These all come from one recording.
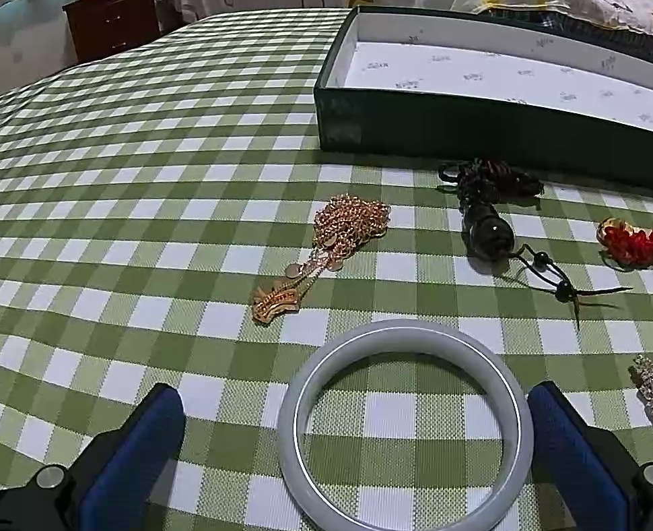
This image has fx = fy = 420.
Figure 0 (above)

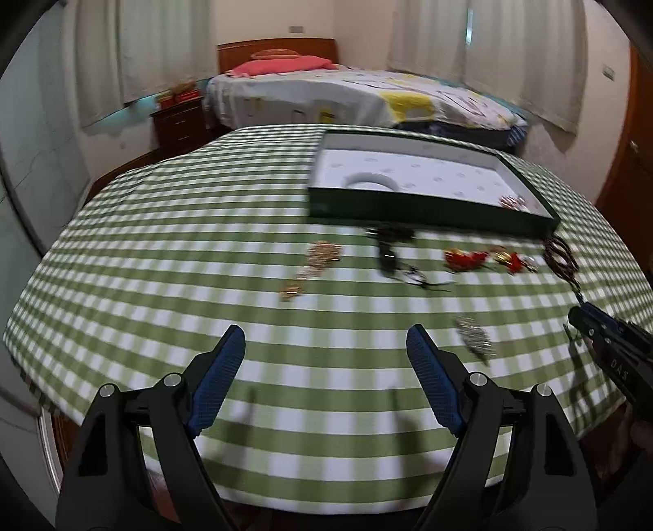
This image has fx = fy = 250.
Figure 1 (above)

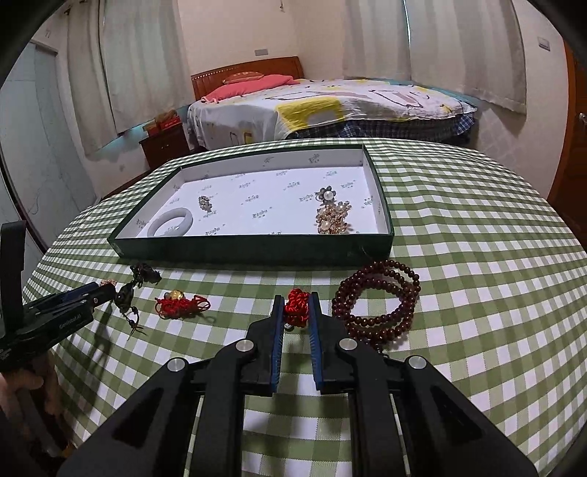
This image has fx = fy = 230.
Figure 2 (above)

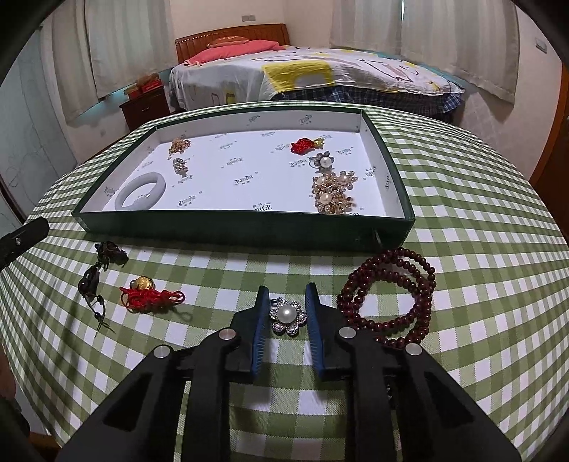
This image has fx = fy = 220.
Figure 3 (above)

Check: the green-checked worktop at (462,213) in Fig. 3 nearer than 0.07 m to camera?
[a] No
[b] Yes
[a] No

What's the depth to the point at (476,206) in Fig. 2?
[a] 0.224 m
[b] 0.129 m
[a] 0.224 m

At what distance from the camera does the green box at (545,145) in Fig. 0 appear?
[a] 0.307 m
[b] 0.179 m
[b] 0.179 m

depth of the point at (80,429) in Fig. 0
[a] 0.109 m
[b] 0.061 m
[a] 0.109 m

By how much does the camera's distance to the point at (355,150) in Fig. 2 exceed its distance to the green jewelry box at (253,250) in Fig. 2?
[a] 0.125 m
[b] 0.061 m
[a] 0.125 m

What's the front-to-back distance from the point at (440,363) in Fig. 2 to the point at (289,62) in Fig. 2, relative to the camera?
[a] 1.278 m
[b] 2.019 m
[b] 2.019 m

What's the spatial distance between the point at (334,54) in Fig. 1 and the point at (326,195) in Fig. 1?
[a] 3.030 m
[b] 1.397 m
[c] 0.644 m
[a] 3.030 m

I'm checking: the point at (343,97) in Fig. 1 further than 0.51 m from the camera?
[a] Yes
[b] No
[a] Yes

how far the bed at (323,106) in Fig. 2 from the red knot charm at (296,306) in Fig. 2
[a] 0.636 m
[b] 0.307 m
[a] 0.636 m

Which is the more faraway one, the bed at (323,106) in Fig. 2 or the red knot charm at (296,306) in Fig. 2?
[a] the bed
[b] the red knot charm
[a] the bed

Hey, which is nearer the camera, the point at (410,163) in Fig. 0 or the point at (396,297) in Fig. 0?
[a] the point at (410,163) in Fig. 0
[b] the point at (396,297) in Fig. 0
[b] the point at (396,297) in Fig. 0

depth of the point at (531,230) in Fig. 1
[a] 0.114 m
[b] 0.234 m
[b] 0.234 m

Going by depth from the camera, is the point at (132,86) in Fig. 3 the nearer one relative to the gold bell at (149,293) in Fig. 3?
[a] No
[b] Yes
[a] No

